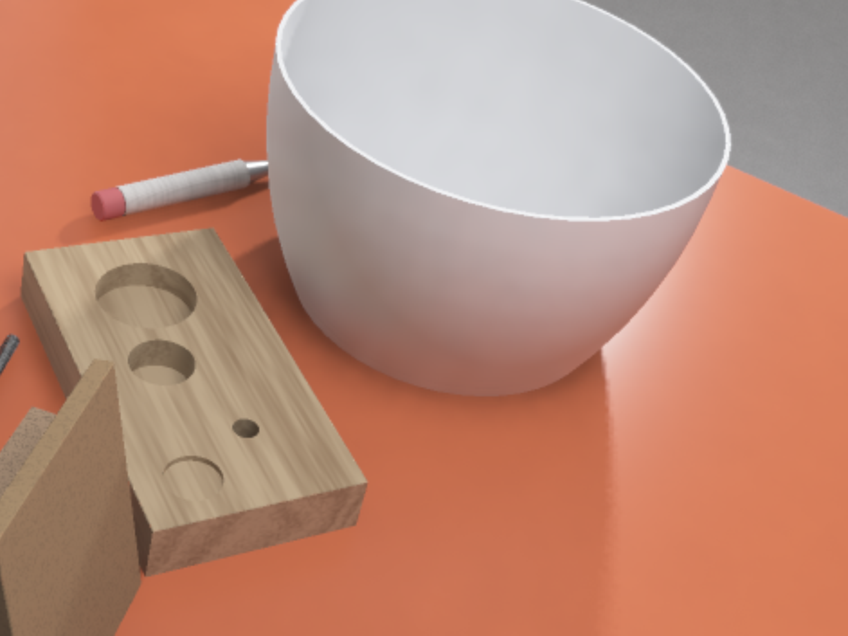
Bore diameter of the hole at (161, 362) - 3.4cm
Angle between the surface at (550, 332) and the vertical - 13°
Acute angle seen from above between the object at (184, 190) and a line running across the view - 37°
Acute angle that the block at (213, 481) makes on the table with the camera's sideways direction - 62°
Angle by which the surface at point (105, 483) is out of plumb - 12°
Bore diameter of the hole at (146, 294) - 5.5cm
